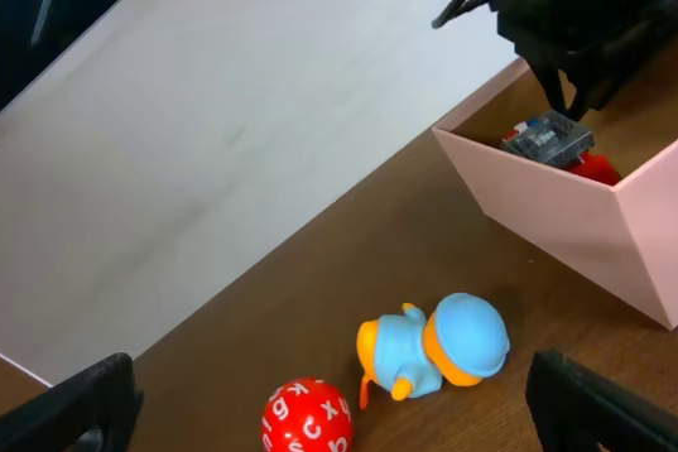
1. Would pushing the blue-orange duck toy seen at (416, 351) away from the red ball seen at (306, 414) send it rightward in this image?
yes
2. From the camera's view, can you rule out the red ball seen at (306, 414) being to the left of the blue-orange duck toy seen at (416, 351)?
no
